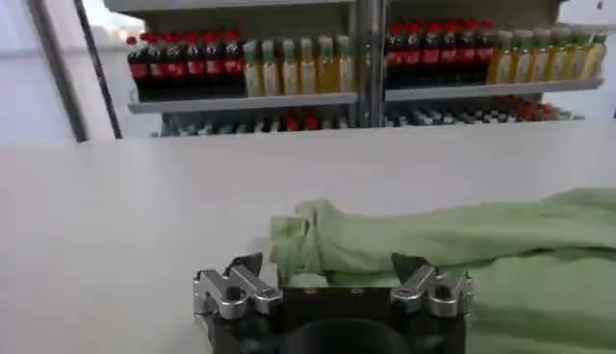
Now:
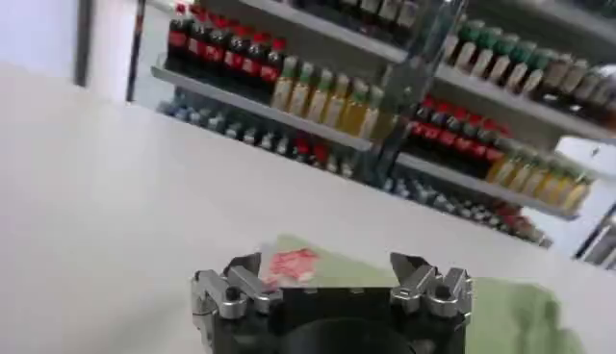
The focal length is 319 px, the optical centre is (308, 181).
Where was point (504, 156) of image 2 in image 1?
[498, 50]
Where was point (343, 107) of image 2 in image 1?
[315, 69]
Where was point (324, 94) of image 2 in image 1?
[293, 64]
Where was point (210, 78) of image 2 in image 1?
[183, 93]
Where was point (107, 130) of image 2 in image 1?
[74, 170]
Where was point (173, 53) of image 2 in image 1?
[141, 84]
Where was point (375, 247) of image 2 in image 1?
[344, 181]
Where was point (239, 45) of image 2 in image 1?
[196, 52]
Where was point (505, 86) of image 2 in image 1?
out of view
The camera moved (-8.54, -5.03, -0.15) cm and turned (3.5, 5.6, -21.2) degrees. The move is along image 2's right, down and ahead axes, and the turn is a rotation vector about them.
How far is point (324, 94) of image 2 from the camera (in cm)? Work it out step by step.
Same point in image 1: (293, 64)
Lens distortion: small
Corrected for the turn = (293, 64) rotated by (-3.5, -5.6, 21.2) degrees = (302, 82)
Parallax in x = 302 - 324 = -22 px
Pixels from centre = 302 - 308 = -6 px
Depth = (focal length · move right - pixels from centre · move ahead) / parallax = (319 · (-8.54) - (-6) · (-0.15)) / (-22) = (-2724.26 - 0.9) / (-22) = -2725.16 / (-22) = 123.9 cm
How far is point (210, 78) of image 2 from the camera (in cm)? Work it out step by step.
Same point in image 1: (183, 93)
Lens distortion: small
Corrected for the turn = (183, 93) rotated by (-3.5, -5.6, 21.2) degrees = (187, 65)
Parallax in x = 187 - 210 = -23 px
Pixels from centre = 187 - 308 = -121 px
Depth = (focal length · move right - pixels from centre · move ahead) / parallax = (319 · (-8.54) - (-121) · (-0.15)) / (-23) = (-2724.26 - 18.15) / (-23) = -2742.41 / (-23) = 119.2 cm
